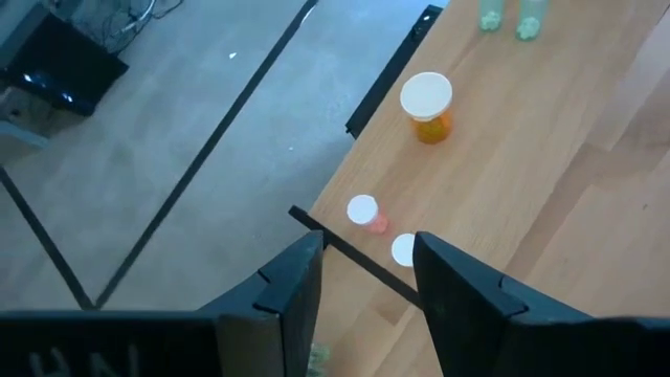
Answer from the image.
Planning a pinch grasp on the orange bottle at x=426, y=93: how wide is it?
About 3.8 centimeters.
